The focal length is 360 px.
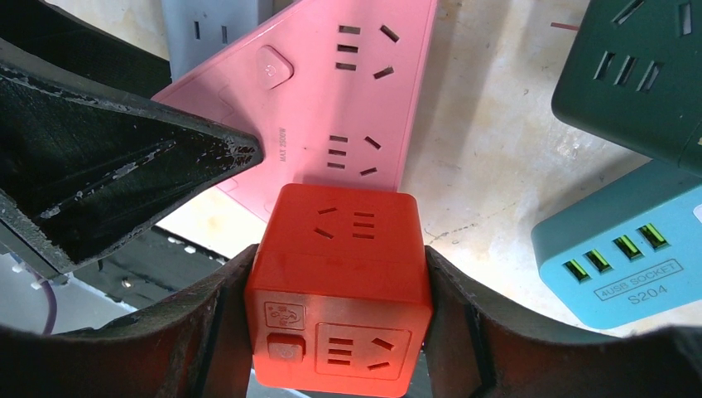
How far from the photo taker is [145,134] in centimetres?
12.3

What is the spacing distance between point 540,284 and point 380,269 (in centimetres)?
13.5

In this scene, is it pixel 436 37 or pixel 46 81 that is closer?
pixel 46 81

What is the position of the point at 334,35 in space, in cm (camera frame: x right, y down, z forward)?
(-0.6, -5.9, 12.7)

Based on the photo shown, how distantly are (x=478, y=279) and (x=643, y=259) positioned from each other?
85 millimetres

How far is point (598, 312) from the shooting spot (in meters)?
0.164

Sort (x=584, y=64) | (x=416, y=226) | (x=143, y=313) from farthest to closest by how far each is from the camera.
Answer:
(x=416, y=226) > (x=584, y=64) > (x=143, y=313)

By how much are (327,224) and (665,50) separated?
0.360 ft

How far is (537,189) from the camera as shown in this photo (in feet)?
0.584

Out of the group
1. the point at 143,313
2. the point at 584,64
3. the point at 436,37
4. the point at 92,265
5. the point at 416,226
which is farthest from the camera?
the point at 92,265

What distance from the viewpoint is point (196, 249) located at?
29.1cm

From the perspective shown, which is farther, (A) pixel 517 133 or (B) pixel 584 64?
(A) pixel 517 133

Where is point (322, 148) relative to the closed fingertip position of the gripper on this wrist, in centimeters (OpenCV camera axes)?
(-0.8, -4.3, 0.2)

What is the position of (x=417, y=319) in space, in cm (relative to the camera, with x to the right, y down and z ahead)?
(2.0, 3.6, 11.0)

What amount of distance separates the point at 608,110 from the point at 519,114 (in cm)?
5.9

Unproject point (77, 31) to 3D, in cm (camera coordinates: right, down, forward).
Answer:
(-12.4, -7.7, 16.0)

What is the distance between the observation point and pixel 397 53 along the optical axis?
0.127 m

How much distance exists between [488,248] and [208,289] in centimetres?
15.9

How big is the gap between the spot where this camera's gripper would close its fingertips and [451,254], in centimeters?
9.1

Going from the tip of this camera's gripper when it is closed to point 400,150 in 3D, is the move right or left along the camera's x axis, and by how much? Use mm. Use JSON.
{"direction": "right", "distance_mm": 24}

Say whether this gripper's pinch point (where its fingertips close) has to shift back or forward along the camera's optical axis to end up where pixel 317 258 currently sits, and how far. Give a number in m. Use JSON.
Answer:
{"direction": "back", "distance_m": 0.032}

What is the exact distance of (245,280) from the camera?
0.111m

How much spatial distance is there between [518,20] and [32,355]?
0.579 feet

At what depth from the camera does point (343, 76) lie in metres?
0.134

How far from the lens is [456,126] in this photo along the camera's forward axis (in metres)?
0.176

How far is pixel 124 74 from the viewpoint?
17.7cm
